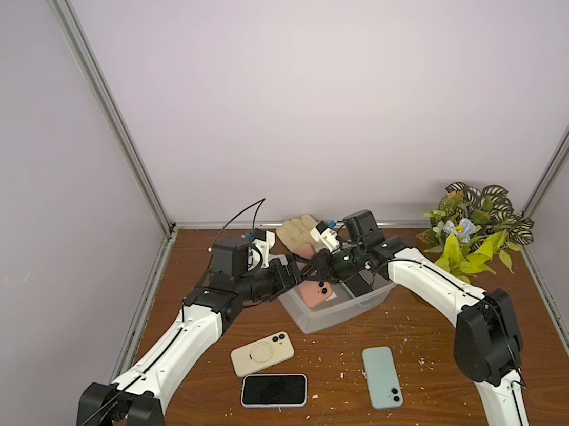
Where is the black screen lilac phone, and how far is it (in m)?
(259, 391), 0.891 m
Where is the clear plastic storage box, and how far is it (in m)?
(343, 303), 0.885 m
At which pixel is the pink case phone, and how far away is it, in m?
(315, 292), 0.855 m
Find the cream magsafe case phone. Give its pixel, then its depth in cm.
(254, 358), 93.5 cm
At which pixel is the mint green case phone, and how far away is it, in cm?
(383, 377), 90.4 cm
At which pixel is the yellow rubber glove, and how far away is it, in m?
(295, 235), 1.199 m
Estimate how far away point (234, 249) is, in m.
0.647
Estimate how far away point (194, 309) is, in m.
0.589
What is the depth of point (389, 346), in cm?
95.0
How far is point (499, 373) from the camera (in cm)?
60.3
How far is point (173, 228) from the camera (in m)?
1.268
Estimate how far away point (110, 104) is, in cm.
92.0
